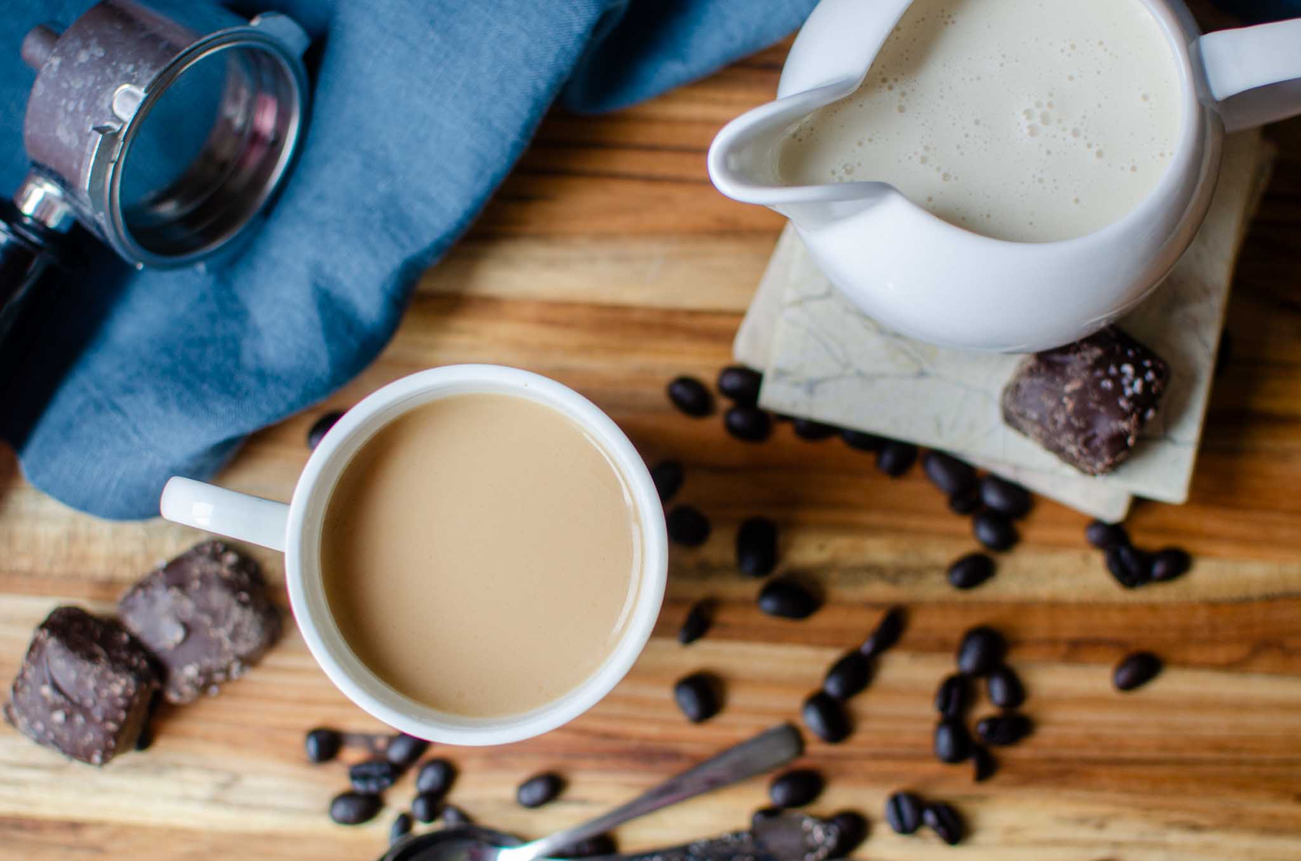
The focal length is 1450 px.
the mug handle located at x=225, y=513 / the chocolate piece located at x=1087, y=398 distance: 20.1 cm.
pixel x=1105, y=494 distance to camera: 37.5 cm.
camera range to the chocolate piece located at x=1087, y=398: 34.8 cm.
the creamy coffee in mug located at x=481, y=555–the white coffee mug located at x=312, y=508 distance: 3.9 cm.
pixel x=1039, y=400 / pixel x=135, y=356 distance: 23.0 cm.
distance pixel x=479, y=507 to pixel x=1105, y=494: 16.2 cm.
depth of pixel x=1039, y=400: 35.5 cm.
